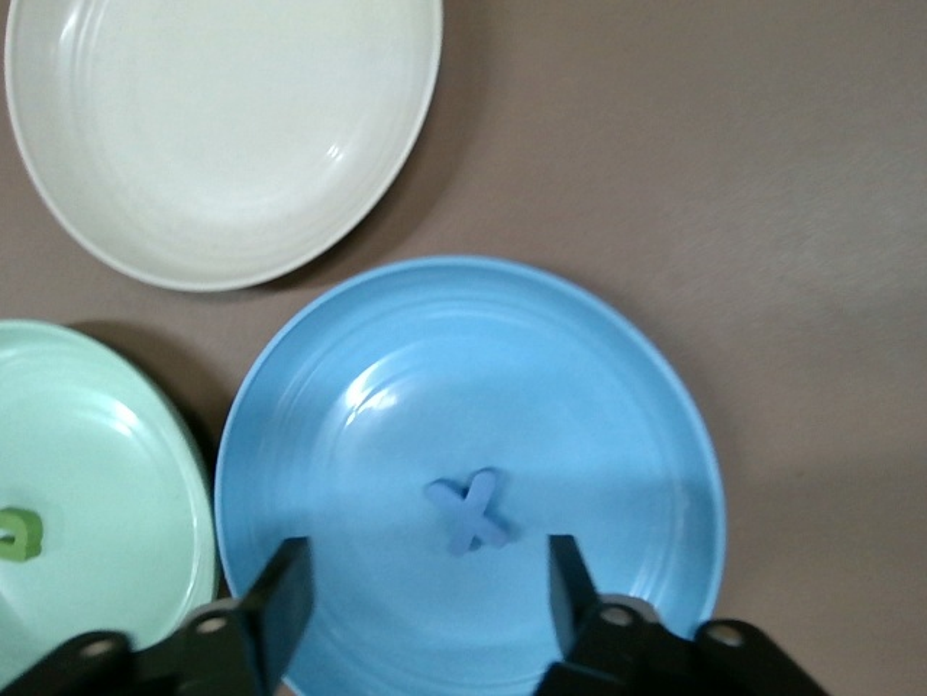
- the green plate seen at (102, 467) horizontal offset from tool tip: Left: 174 mm.
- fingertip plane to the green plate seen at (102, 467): 121 mm.
